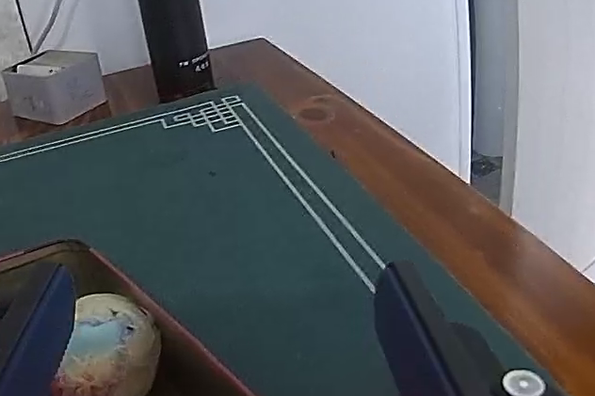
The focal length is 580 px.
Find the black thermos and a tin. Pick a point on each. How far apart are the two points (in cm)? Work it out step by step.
Black thermos: at (168, 11), depth ≈ 62.8 cm
Tin: at (83, 260), depth ≈ 29.1 cm
Difference in the image plane ≈ 19.4 cm
Depth difference = 62.8 - 29.1 = 33.7 cm
Straight-line distance = sqrt(difference in the image plane^2 + depth difference^2) = sqrt(19.4^2 + 33.7^2) = 38.9 cm
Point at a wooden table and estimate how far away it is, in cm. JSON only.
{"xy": [418, 179], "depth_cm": 40.9}
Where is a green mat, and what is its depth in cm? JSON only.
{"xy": [217, 193], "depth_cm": 43.6}
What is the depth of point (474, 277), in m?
0.301
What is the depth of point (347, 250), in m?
0.344
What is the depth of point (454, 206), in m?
0.370
